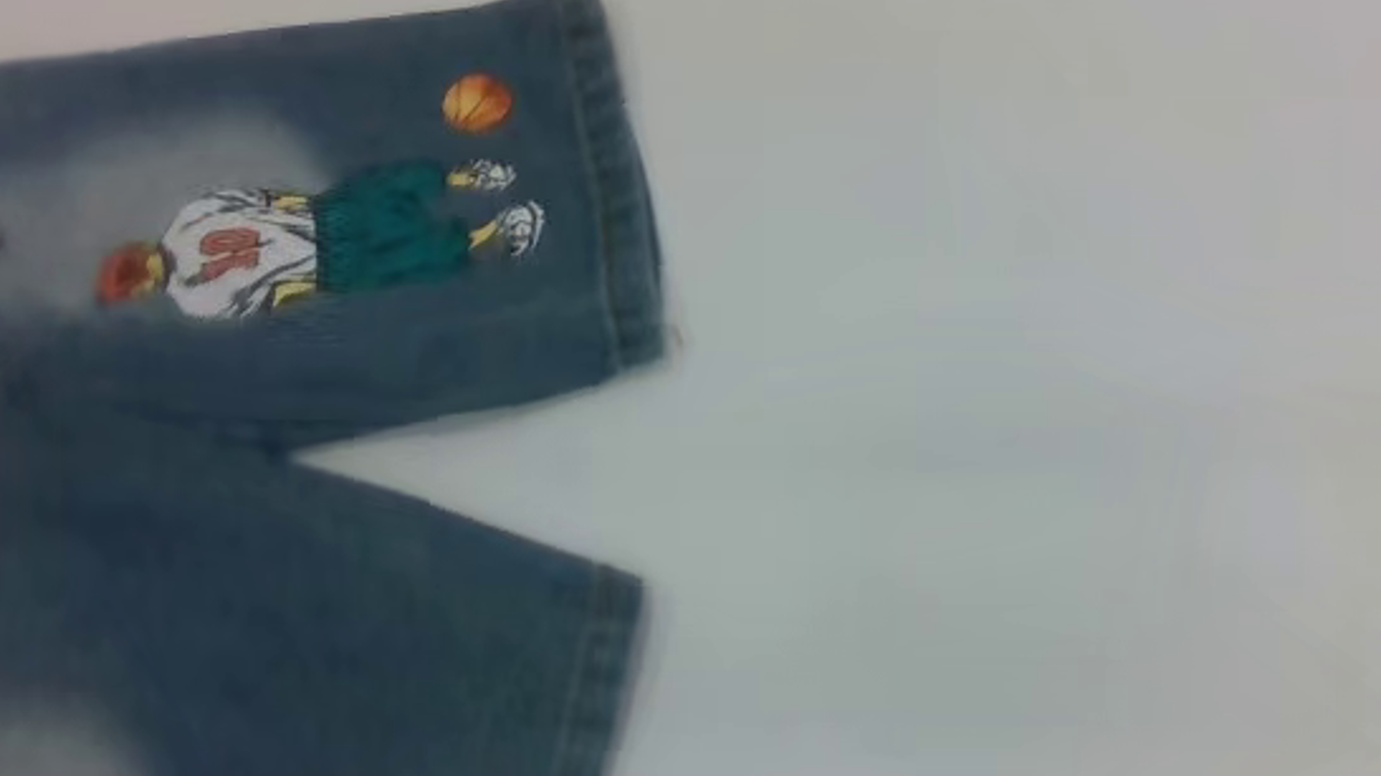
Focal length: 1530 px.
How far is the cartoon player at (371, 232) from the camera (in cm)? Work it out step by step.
Physical size ≈ 16.9 cm
Endpoints: (99, 274), (536, 207)
Apparent size = √((536 − 99)² + (274 − 207)²) = 442 px
Depth = focal length × physical size / apparent size = 1530 × 16.9 / 442 = 58.5 cm
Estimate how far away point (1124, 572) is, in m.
0.490
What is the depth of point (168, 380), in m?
0.558
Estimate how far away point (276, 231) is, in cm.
59.4
